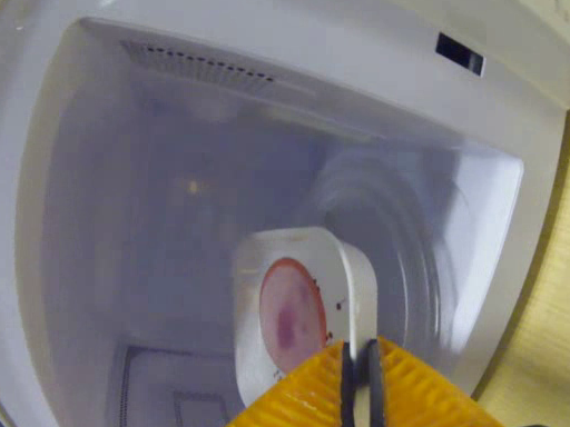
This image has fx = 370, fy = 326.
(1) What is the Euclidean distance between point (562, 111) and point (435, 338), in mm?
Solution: Around 158 mm, point to point.
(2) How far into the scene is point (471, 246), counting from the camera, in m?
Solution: Around 0.163 m.
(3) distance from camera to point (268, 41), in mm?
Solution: I'd estimate 86 mm.
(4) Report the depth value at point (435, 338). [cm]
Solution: Maybe 17.6 cm.
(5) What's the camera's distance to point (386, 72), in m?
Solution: Point (386, 72) sits about 0.103 m away.
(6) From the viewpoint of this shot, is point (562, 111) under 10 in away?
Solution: Yes
